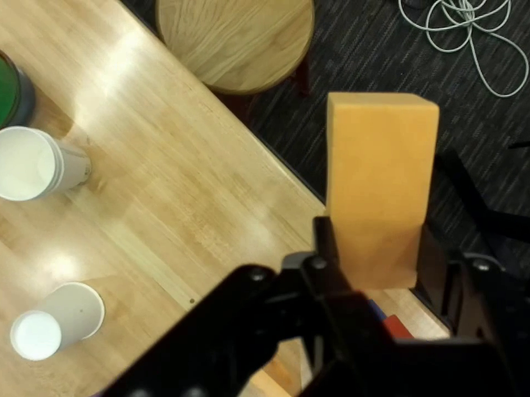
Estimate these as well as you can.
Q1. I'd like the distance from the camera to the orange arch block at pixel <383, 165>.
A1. 6.1 inches.

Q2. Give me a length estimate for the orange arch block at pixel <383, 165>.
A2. 3.2 inches.

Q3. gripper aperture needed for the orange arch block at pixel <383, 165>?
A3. 1.6 inches.

